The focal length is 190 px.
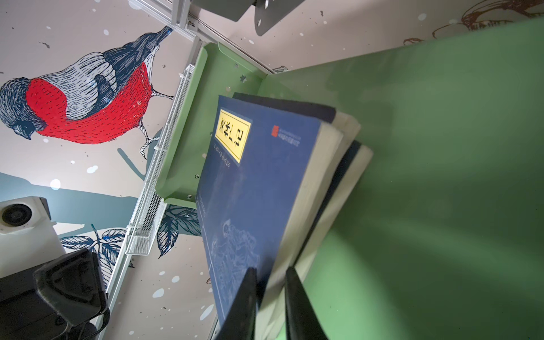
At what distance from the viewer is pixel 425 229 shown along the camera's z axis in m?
0.079

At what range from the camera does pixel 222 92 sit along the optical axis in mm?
252

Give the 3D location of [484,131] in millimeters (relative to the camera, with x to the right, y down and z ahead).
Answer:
(81, -13, 72)

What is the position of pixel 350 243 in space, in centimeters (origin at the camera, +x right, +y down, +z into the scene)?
(4.4, 3.9, 10.5)

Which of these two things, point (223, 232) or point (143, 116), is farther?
point (143, 116)

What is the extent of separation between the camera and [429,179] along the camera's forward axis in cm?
8.2

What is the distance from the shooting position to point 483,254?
65mm

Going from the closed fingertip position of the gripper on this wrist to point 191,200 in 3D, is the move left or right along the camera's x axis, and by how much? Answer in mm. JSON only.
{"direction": "left", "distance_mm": 113}

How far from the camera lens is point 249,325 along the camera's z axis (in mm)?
63

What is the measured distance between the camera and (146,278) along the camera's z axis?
59.6cm

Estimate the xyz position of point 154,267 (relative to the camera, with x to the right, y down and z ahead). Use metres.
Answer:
(-0.365, 0.292, 0.601)

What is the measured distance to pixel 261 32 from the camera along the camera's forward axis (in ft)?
0.558

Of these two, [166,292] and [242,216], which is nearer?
[242,216]

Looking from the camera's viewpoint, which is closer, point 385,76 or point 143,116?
point 385,76

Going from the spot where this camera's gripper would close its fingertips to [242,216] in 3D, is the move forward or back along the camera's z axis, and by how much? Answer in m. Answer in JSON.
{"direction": "forward", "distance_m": 0.026}

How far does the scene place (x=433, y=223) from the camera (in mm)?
78

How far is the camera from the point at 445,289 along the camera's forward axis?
0.231ft

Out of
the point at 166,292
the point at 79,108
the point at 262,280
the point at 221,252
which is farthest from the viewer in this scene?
the point at 166,292

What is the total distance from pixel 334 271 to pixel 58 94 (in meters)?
0.632

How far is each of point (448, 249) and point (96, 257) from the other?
1.032 feet

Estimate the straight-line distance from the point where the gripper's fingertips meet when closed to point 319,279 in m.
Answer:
0.036

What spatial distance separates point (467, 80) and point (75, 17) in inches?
25.79

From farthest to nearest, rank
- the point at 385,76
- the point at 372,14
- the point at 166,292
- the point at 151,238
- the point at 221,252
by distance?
the point at 166,292 > the point at 151,238 > the point at 372,14 > the point at 221,252 > the point at 385,76

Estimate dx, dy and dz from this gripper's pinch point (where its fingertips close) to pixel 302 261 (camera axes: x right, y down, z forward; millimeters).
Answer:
(16, -6, 3)

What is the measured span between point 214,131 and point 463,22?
354 millimetres

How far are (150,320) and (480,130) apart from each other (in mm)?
879
